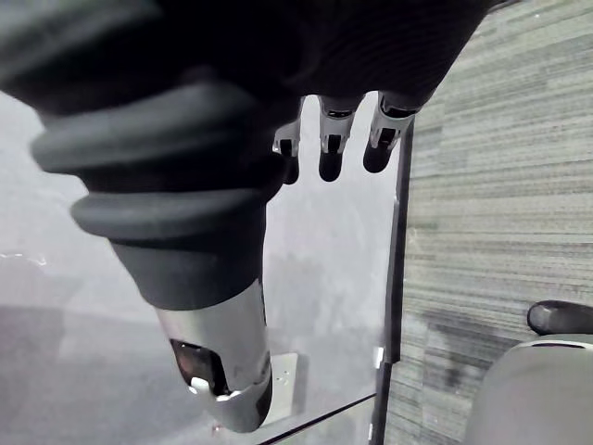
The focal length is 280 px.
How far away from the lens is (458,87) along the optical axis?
650 millimetres

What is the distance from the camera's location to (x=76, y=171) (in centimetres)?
4.6

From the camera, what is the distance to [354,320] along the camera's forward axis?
0.52m

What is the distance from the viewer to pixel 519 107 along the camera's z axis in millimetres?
564

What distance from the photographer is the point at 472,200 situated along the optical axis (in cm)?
59.1

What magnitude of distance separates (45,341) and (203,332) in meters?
0.20

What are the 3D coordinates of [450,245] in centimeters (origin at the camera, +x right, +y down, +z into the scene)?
(34.5, 2.5, 60.2)

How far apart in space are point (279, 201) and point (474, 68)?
609mm

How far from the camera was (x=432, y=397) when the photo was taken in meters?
0.57

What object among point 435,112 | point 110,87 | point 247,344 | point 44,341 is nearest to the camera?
point 110,87

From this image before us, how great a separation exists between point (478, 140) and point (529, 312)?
1.175 feet

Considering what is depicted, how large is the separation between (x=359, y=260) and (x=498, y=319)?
28.5cm

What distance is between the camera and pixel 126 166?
0.04 meters

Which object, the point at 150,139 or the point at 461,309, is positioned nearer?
the point at 150,139

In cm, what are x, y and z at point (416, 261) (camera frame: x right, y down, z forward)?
(28.9, 6.4, 64.0)

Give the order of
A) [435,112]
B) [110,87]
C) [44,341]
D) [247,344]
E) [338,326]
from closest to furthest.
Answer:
[110,87] → [247,344] → [44,341] → [338,326] → [435,112]

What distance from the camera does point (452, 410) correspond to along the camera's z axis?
547mm

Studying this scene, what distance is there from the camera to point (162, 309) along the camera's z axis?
61 mm

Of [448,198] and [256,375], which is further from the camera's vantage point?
[448,198]

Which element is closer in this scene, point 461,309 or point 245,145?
point 245,145

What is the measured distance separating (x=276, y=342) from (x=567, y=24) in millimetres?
810

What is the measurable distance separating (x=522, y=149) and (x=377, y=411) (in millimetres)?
612

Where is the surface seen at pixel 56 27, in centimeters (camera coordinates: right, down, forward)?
(-2.7, -2.4, 3.2)
